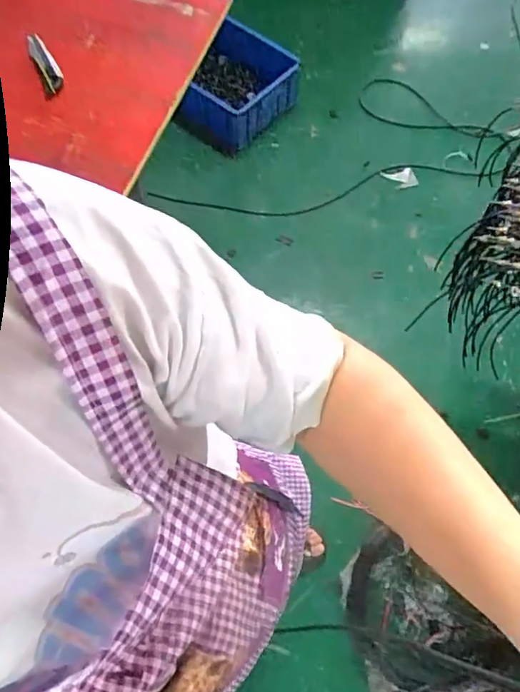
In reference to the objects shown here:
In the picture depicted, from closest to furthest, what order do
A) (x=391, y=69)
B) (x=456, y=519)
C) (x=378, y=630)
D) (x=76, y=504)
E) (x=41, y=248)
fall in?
1. (x=41, y=248)
2. (x=76, y=504)
3. (x=456, y=519)
4. (x=378, y=630)
5. (x=391, y=69)

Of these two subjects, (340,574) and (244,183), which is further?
(244,183)

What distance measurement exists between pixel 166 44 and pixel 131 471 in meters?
1.004

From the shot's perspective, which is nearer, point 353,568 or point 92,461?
point 92,461

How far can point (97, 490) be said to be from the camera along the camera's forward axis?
0.829 ft

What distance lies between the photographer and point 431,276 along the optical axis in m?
1.654

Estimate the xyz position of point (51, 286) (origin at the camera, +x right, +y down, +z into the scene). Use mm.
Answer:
(-82, -23, 213)

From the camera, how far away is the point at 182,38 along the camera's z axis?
1039mm

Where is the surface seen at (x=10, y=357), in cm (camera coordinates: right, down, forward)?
(-9.8, 0.5, 21.4)

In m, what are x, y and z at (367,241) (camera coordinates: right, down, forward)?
(0.355, -0.346, 1.794)

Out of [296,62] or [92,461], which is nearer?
[92,461]

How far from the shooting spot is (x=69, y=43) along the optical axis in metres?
1.043

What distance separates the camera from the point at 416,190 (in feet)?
6.058

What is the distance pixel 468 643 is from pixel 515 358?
2.651ft

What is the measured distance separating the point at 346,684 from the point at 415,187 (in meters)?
1.486

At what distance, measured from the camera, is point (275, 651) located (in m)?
1.297

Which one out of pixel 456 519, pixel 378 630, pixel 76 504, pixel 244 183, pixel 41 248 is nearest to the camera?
pixel 41 248

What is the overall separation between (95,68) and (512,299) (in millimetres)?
868

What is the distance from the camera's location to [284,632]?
1314 millimetres

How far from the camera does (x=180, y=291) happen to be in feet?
0.876

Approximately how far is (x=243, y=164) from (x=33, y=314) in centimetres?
175.5

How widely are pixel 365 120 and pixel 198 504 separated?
1916mm

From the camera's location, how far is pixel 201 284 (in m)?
0.277
